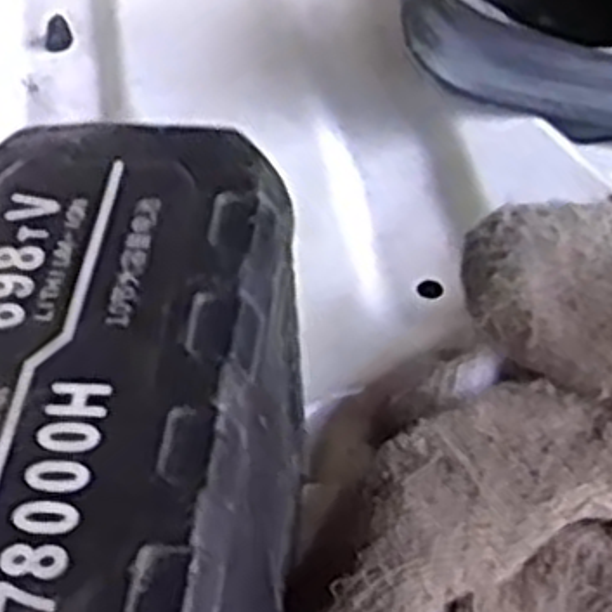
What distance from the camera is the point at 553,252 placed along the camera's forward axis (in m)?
0.214

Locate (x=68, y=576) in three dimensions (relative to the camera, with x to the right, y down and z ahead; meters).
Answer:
(-0.026, 0.030, 0.127)

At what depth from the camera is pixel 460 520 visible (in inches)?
7.70

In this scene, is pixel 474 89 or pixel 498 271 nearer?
pixel 498 271

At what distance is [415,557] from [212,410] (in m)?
0.061

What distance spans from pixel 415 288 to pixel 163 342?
12.8 centimetres

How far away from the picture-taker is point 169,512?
0.432 ft

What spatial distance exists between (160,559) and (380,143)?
7.53 inches

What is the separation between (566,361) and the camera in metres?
0.221

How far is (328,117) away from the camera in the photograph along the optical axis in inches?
12.03

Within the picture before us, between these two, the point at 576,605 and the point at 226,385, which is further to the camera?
the point at 576,605

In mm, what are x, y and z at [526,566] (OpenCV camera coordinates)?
(38, 45, 200)

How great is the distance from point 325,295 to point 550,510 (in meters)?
0.078

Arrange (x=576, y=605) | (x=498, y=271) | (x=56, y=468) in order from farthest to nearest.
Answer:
(x=498, y=271), (x=576, y=605), (x=56, y=468)

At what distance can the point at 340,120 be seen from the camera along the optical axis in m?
0.306

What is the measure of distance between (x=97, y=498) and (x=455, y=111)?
19.2 centimetres

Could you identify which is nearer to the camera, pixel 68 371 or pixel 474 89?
pixel 68 371

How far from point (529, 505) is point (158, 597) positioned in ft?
0.308

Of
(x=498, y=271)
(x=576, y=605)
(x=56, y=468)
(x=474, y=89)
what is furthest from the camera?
(x=474, y=89)

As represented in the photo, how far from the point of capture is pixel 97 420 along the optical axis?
0.468 ft

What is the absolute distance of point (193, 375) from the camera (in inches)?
5.77

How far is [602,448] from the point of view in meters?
0.213

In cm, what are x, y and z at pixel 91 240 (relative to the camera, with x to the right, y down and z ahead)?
(-3.0, -0.9, 16.5)
